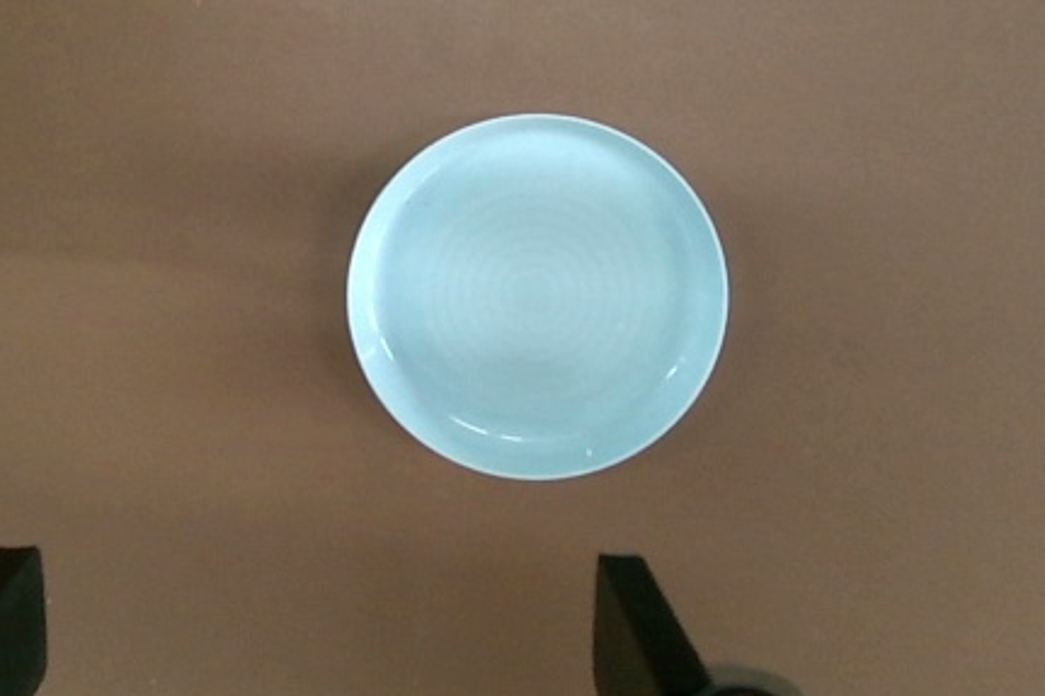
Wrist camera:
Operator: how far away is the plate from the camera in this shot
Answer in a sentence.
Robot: The depth of the plate is 0.474 metres.
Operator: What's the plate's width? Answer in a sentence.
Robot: Measured across, the plate comes to 0.184 metres.
